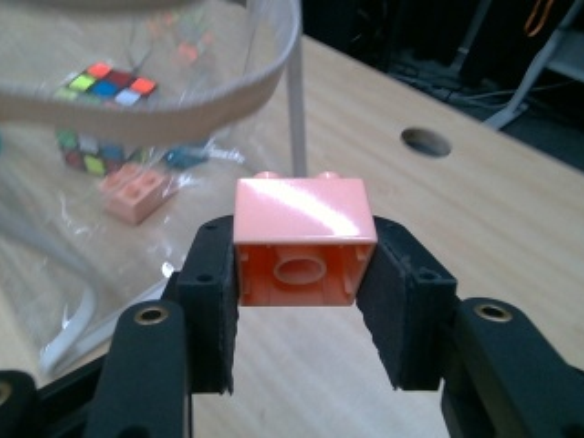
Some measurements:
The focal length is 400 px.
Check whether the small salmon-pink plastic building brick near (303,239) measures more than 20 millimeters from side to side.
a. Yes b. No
a
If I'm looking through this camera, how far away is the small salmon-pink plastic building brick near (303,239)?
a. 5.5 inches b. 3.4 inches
b
